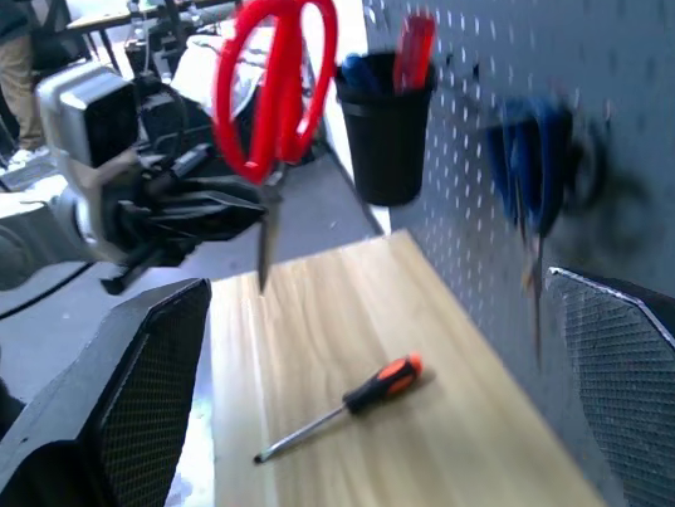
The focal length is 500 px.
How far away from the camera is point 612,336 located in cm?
8.2

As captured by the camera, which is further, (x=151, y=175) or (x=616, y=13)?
(x=151, y=175)

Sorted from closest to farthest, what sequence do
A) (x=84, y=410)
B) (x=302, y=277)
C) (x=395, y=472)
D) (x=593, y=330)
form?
(x=84, y=410), (x=593, y=330), (x=395, y=472), (x=302, y=277)

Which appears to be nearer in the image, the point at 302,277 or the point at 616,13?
the point at 616,13

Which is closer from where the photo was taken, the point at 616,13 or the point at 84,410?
the point at 84,410

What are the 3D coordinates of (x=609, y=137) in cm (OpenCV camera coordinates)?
(13.3, -5.7, 24.5)

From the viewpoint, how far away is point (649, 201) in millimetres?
231

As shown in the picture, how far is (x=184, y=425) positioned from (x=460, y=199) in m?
0.42

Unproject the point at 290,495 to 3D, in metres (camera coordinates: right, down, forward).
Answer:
(-0.038, 0.195, 0.401)

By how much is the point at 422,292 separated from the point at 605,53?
376 mm

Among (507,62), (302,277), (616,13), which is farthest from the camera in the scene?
(302,277)

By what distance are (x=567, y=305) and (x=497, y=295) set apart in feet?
1.21

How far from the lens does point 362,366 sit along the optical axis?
0.50 metres

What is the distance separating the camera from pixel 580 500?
0.35 m

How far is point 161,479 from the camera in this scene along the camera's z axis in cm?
7.5

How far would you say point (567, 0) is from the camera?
0.25m

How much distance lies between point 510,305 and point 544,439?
11.1cm

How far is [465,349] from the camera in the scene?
0.50 m

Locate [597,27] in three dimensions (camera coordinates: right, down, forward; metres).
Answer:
(0.123, -0.107, 0.236)

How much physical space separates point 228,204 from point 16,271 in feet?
0.60

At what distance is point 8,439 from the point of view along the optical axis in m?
0.06

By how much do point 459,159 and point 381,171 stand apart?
0.07 metres

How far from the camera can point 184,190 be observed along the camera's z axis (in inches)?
13.37
